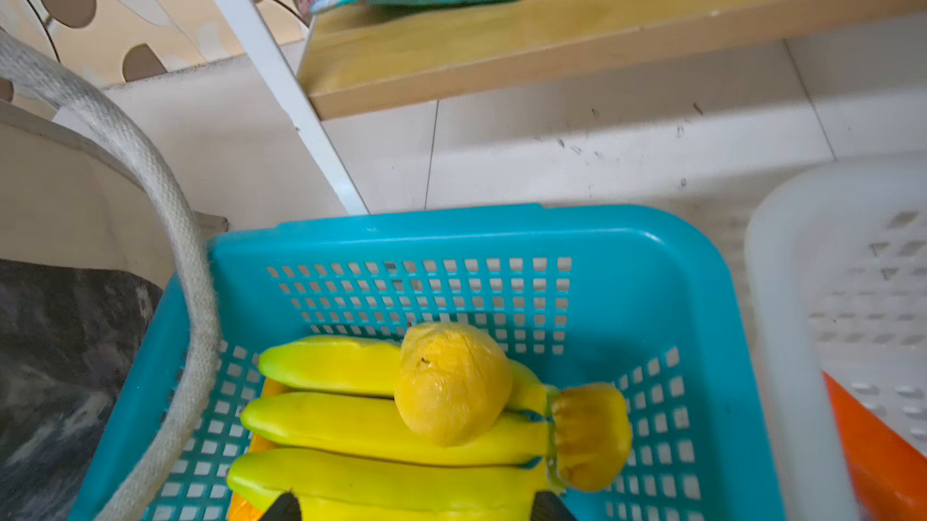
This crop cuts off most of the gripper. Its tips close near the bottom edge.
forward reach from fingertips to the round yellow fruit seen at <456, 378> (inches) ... 2.6
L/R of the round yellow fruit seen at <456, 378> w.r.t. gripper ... right
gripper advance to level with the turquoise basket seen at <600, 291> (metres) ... 0.093
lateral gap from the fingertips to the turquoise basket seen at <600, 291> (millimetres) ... 87 right
